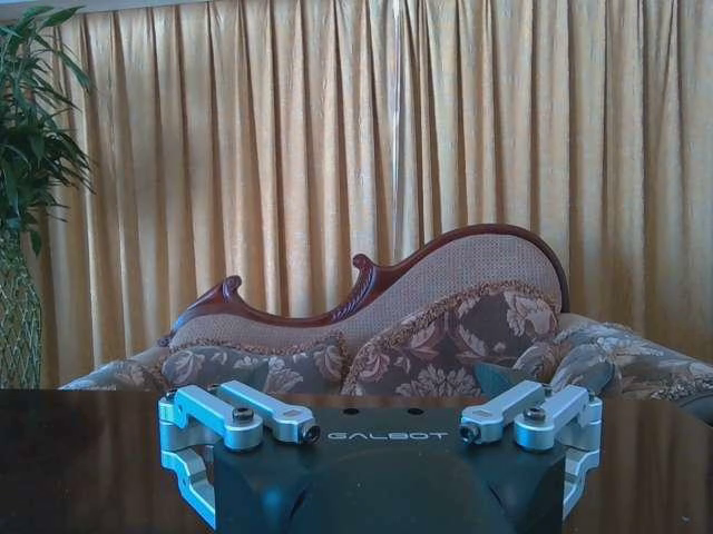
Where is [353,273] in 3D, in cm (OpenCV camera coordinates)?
(1.0, 1.7, 235.1)

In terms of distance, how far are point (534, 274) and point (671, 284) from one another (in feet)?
3.526

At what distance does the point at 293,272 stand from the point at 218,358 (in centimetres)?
85.8

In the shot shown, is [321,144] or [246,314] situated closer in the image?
[246,314]

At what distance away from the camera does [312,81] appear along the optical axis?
2.316 meters

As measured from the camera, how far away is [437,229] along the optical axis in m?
2.309

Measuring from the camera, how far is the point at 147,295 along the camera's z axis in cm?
251.6

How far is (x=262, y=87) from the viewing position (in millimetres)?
2337

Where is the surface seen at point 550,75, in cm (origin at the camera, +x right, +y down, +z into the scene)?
(100.8, -99.0, 219.3)

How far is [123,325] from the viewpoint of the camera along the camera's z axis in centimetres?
254.3

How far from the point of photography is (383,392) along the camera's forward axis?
57.65 inches

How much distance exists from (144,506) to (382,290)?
1.474 m

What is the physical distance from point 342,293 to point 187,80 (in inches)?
57.18

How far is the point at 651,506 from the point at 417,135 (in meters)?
2.117

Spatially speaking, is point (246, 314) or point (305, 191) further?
point (305, 191)

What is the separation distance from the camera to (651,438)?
0.466m

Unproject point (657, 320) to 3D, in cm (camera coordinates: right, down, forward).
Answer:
(156.0, 26.1, 220.4)

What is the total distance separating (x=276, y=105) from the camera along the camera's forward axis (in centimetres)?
233.8

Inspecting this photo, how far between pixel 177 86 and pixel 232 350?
1.614 meters

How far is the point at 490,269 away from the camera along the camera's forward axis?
1.670 m
